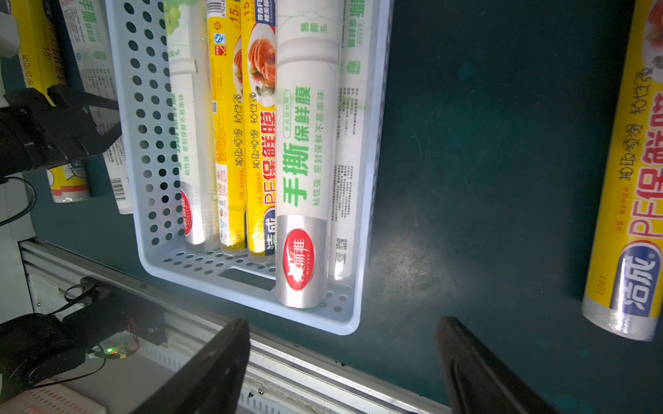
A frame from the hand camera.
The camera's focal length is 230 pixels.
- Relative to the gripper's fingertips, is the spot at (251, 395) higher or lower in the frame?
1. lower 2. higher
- 1.
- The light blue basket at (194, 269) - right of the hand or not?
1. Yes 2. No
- 2.
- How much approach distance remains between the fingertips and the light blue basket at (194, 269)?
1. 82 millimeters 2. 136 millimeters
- 2.
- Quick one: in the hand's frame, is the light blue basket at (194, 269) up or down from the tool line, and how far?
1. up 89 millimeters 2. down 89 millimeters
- 2.
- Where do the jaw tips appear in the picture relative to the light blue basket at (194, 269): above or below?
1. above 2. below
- 2.
